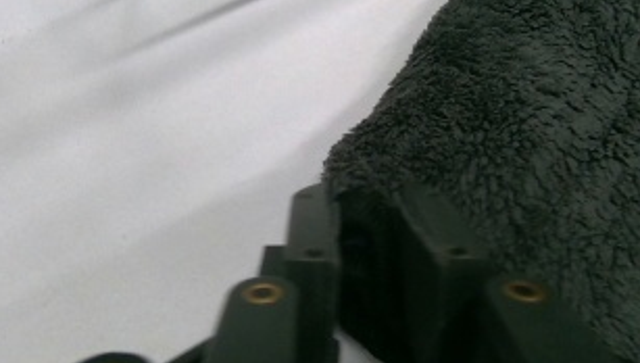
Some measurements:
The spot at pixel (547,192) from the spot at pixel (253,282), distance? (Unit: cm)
7.6 cm
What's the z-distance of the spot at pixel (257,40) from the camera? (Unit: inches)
That's 5.5 in.
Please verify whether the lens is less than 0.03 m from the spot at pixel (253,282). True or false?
False
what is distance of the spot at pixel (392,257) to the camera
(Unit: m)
0.093 m.
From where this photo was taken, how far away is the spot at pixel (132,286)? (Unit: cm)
It's about 10.3 cm away.
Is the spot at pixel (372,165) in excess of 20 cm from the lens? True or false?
False
